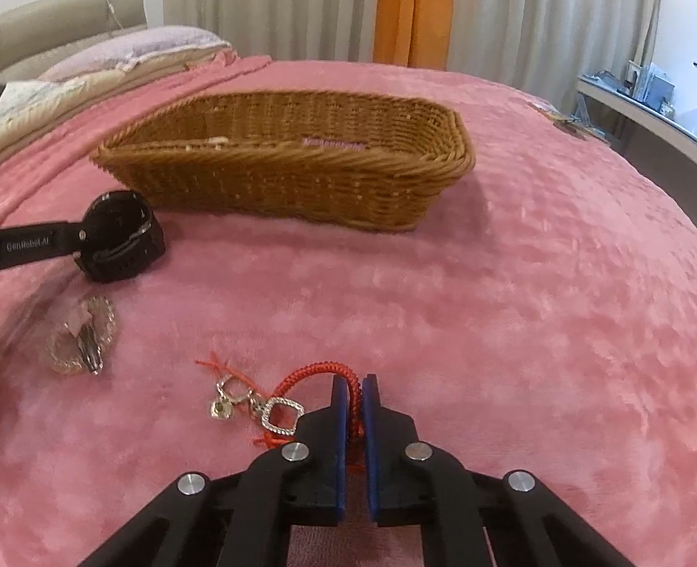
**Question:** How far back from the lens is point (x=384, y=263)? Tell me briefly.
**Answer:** It's 19.1 cm away.

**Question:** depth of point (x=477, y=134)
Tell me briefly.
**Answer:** About 41.5 cm.

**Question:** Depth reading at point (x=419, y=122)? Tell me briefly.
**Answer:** Around 29.0 cm.

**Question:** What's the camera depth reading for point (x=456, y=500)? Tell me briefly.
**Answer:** It's about 5.8 cm away.

